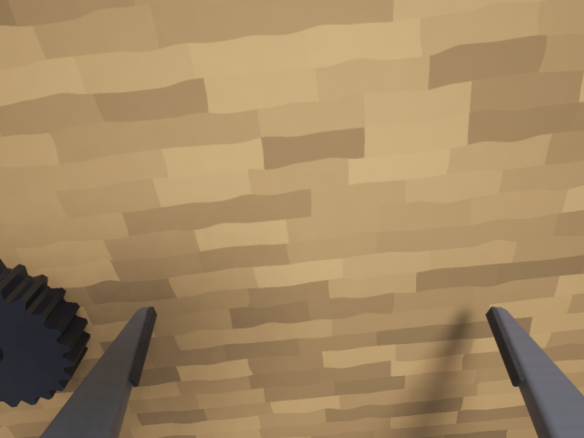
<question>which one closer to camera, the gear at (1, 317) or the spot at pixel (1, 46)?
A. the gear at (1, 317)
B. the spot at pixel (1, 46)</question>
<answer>B.</answer>
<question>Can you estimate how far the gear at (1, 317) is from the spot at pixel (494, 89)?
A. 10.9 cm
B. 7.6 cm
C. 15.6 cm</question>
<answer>C.</answer>
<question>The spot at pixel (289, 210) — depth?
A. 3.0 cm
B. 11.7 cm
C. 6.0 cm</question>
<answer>B.</answer>
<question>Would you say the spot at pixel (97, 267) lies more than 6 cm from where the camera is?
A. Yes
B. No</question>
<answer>A.</answer>
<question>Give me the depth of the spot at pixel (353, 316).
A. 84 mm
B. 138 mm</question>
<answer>B.</answer>
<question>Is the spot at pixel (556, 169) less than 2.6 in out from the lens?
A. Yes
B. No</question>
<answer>B.</answer>
